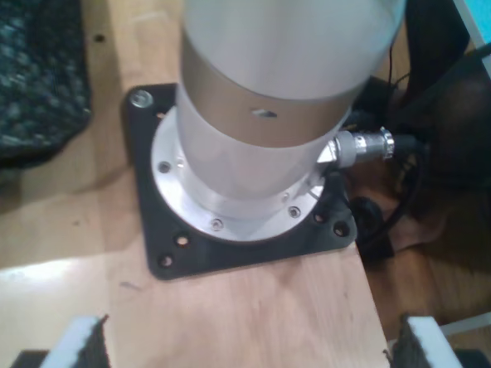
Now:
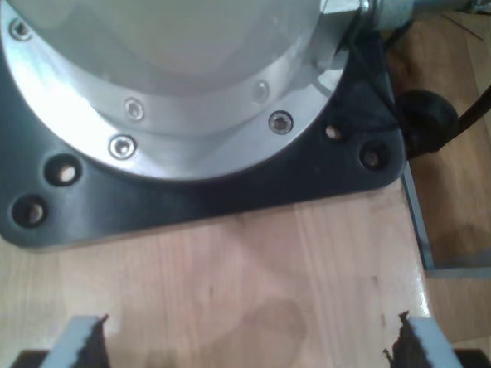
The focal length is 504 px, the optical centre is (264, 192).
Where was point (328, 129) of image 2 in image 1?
[316, 216]
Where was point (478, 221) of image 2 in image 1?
[420, 312]
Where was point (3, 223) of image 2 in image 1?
[152, 266]
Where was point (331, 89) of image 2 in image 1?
[318, 196]
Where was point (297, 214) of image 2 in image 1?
[302, 261]
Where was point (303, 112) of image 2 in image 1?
[304, 206]
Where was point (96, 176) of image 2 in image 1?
[199, 241]
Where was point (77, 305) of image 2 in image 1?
[189, 310]
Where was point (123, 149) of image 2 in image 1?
[216, 226]
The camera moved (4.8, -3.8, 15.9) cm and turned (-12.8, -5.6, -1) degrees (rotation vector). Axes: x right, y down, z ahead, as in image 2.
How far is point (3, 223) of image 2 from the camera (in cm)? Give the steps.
Same point in image 1: (152, 266)
Lens distortion: small
Without the rotation = (152, 266) rotated by (12.8, 5.6, 1) degrees = (203, 151)
Shift in x = 203 - 3 = 200 px
Pixels from centre = 203 - 264 = -61 px
Depth = (focal length × move right - pixels from centre × move ahead) / shift = (504 × 4.8 - (-61) × 15.9) / 200 = (2419.2 - (-969.9)) / 200 = 3389.1 / 200 = 16.9 cm
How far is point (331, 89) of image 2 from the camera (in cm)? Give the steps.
Same point in image 1: (318, 196)
Lens distortion: small
Without the rotation = (318, 196) rotated by (12.8, 5.6, 1) degrees = (372, 82)
Shift in x = 372 - 331 = 41 px
Pixels from centre = 372 - 264 = 108 px
Depth = (focal length × move right - pixels from centre × move ahead) / shift = (504 × 4.8 - 108 × 15.9) / 41 = (2419.2 - 1717.2) / 41 = 702 / 41 = 17.1 cm
